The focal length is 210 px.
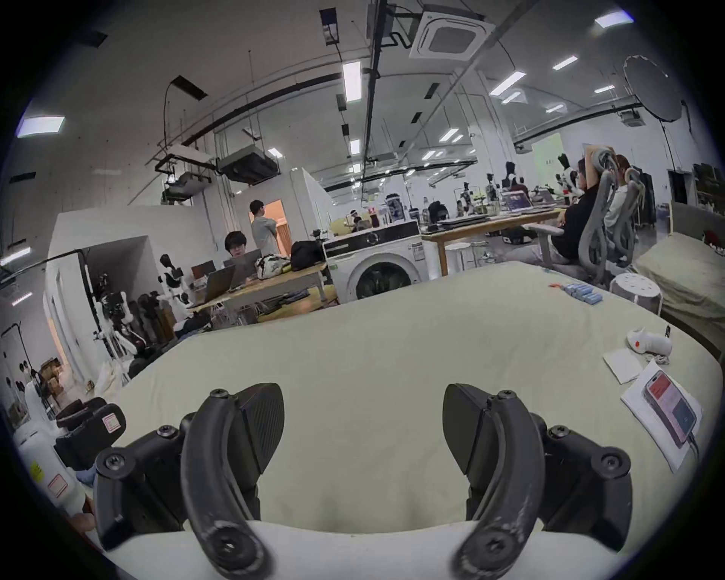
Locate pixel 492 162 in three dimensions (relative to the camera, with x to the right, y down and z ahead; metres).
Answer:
(3.665, -3.604, 4.634)

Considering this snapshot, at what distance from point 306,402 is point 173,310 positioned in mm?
4812

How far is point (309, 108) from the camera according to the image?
4.947 meters

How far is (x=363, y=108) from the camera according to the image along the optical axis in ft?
18.691

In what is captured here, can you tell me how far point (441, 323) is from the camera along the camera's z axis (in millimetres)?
578

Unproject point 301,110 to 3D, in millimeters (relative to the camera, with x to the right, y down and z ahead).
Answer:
(-1874, -5518, 4875)

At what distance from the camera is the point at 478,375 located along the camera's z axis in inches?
13.54

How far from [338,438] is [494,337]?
0.396 m

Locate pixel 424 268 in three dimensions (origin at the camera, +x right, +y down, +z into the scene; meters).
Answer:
(0.384, -0.136, 1.284)

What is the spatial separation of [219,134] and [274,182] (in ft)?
7.873

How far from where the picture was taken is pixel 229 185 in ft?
16.898

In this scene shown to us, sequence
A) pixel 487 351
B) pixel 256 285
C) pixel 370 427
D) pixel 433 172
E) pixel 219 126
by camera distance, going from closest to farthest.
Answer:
pixel 370 427, pixel 487 351, pixel 256 285, pixel 219 126, pixel 433 172

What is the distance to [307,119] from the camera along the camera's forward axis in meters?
5.493

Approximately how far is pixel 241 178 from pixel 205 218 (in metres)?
1.623

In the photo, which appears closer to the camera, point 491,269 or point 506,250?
point 491,269

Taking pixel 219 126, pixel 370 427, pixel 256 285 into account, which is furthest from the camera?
pixel 219 126

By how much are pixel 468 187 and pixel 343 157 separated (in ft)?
15.861

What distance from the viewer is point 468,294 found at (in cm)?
70.6

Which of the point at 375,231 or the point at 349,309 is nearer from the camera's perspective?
the point at 349,309

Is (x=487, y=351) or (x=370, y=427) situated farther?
(x=487, y=351)

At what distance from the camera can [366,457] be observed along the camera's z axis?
0.253 metres

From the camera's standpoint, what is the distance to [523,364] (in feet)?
1.045

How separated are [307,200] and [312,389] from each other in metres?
6.148
